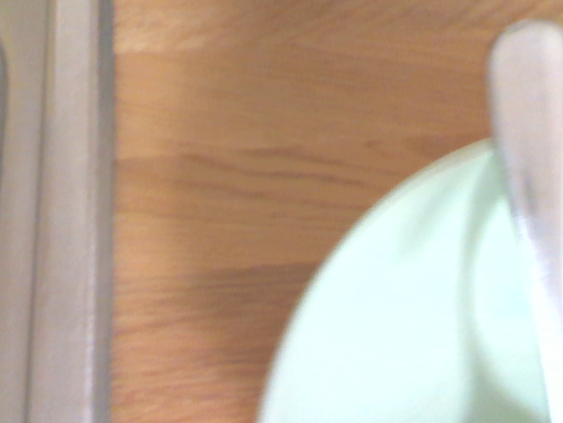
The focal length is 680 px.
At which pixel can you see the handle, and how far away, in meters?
(534, 141), 0.191 meters

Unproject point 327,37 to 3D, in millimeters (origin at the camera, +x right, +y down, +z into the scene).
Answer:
(21, -78, 306)

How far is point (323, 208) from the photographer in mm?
279

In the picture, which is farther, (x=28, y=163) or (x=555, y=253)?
(x=28, y=163)

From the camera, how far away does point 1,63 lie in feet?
0.943

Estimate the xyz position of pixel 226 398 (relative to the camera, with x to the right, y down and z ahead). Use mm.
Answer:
(-20, 68, 253)

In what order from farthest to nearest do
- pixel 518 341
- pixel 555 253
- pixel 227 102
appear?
pixel 227 102, pixel 518 341, pixel 555 253

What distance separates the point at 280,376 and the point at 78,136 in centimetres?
15.3

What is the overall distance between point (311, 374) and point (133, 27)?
185 millimetres

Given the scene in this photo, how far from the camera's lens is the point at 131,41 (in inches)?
11.70

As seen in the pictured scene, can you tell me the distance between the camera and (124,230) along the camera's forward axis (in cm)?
26.9

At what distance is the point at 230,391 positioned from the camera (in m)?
0.253

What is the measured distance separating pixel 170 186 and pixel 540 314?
0.146 metres

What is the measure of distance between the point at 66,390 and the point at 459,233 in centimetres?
14.3

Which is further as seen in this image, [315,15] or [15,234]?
[315,15]

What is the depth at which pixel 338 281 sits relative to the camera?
18.4 centimetres

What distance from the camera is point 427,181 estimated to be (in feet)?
0.627

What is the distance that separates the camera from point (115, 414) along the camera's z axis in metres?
0.247
